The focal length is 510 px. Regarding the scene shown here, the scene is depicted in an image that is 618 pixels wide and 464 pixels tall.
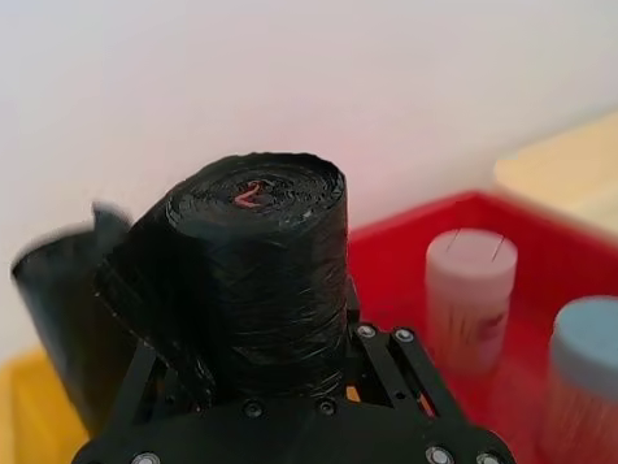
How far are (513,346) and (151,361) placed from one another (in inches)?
9.55

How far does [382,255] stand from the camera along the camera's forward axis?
0.357 meters

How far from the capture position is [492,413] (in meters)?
0.273

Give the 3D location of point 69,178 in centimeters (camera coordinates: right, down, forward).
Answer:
(-15.4, -3.4, 31.7)

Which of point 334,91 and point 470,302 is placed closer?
point 470,302

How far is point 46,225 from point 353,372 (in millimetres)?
255

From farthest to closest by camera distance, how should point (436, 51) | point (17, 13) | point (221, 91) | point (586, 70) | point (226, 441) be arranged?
point (586, 70), point (436, 51), point (221, 91), point (17, 13), point (226, 441)

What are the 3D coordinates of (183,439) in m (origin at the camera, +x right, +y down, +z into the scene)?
(-0.027, 0.045, 0.108)

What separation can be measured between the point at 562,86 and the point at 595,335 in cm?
39.5

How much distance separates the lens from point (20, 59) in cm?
28.2

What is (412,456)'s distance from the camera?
0.356 ft

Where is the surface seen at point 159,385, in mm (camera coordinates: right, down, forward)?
(-42, 42, 139)

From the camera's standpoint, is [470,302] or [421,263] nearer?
[470,302]

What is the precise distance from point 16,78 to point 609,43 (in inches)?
21.69

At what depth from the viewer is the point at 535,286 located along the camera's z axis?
13.07 inches

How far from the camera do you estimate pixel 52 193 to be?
315 mm

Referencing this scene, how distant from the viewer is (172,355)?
0.396 feet

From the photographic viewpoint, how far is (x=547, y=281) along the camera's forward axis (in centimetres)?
32.3

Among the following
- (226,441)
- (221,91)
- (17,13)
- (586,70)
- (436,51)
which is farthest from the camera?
(586,70)

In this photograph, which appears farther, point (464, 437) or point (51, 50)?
point (51, 50)

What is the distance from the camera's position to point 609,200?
49.8cm

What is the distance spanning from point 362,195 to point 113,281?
0.355m

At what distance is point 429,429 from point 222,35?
29.5cm
